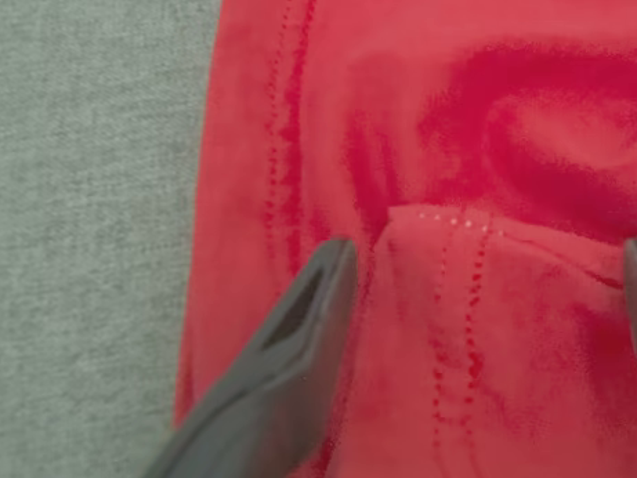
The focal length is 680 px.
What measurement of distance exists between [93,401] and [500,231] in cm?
7.0

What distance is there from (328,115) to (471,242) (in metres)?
0.036

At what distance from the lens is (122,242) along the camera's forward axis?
0.131 metres

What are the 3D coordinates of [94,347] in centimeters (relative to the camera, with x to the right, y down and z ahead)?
(-3.6, 1.8, 12.3)

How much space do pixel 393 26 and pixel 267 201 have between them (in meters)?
0.040

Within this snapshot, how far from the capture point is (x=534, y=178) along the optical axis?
0.372 ft

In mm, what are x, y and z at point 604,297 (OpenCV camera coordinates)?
(43, 9, 98)

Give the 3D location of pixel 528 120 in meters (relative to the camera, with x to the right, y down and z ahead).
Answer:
(0.037, -0.021, 0.116)

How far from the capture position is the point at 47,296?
5.06 inches

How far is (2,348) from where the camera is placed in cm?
12.6

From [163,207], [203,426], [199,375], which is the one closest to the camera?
[203,426]

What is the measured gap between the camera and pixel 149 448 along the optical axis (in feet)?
0.377

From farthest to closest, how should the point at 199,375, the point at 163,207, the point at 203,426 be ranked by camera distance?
the point at 163,207
the point at 199,375
the point at 203,426

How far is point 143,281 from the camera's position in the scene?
12.7 centimetres

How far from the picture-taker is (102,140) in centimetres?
14.1

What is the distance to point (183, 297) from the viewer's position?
0.124 metres

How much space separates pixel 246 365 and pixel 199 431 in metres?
0.010

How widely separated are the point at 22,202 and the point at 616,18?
0.117m

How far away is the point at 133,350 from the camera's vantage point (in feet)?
0.401

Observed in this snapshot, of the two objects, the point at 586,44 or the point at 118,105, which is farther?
the point at 118,105

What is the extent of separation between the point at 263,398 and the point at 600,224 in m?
0.064

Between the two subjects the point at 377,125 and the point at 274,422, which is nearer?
the point at 274,422

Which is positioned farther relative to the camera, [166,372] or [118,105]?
[118,105]
